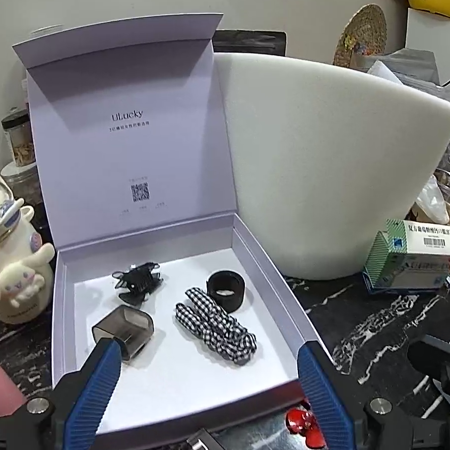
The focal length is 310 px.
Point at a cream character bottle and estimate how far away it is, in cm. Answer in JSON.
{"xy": [1, 244], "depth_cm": 25.3}
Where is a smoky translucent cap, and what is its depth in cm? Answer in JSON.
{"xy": [123, 330], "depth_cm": 27.7}
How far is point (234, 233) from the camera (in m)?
0.390
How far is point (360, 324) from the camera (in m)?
0.317
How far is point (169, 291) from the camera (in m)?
0.357
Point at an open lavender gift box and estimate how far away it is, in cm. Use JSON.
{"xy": [273, 284], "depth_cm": 31.5}
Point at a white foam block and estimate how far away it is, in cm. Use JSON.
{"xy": [329, 163], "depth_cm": 28.0}
